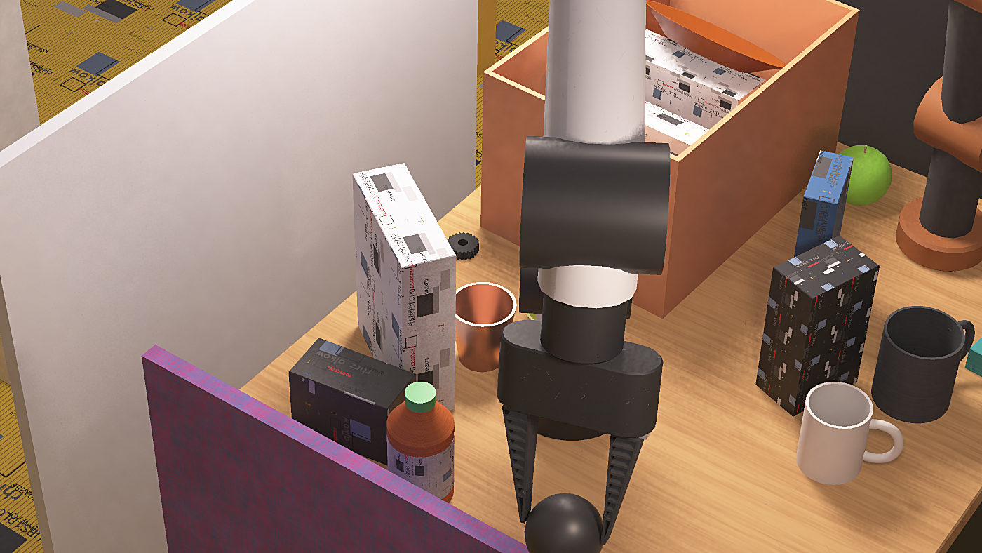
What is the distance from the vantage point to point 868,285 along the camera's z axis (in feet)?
6.455

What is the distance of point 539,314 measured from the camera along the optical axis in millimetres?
1946

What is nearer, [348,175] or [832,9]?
[832,9]

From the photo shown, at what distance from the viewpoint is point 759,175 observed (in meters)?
2.193

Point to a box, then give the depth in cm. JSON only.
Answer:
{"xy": [405, 278], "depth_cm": 188.2}

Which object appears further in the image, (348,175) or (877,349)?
(348,175)

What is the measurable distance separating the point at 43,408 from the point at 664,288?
72.5 cm

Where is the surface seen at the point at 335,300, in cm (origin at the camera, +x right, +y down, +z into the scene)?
(-21.6, 3.3, 265.7)

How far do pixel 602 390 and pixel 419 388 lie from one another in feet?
1.166

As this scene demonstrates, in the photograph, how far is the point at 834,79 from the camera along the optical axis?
7.405 feet

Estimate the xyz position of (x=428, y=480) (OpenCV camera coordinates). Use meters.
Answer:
(-0.061, 0.200, 1.878)

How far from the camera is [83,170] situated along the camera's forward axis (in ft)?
6.848

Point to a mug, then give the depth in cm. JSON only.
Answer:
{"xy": [917, 377], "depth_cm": 197.9}

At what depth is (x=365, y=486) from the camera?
1.772 m

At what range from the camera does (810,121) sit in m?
2.251

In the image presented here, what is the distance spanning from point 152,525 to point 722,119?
0.953 metres

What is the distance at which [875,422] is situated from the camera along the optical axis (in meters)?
1.920

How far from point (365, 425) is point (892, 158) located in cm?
94.5

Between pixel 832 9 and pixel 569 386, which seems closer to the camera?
pixel 569 386
